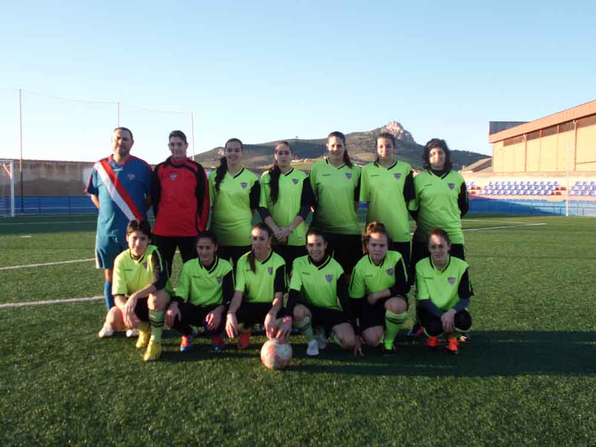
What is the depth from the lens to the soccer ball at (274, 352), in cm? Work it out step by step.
Edges: (260, 354), (292, 354)
True span parallel to the image plane ≈ 20.5 cm
Span in pixels = 292 - 260 = 32 px
Focal length ≈ 480 px
Depth = focal length × true span / span in pixels = 480 × 20.5 / 32 = 307.5 cm
